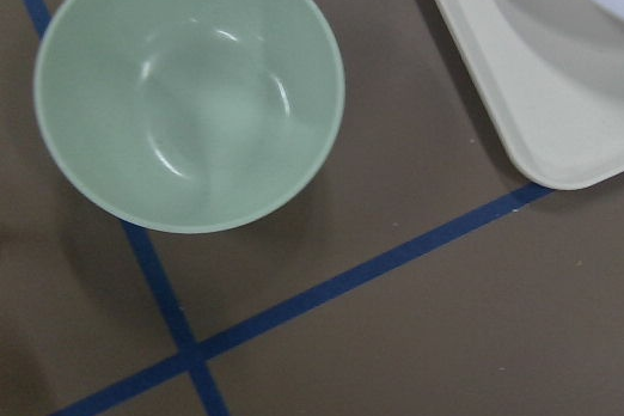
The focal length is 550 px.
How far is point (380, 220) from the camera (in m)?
0.302
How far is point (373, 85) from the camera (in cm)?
31.2
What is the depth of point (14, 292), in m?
0.280
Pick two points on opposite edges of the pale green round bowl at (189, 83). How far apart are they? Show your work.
Physical size ≈ 13.4 cm
Edge pixels: (35, 88), (343, 88)
Apparent size = 343 − 35 = 308 px
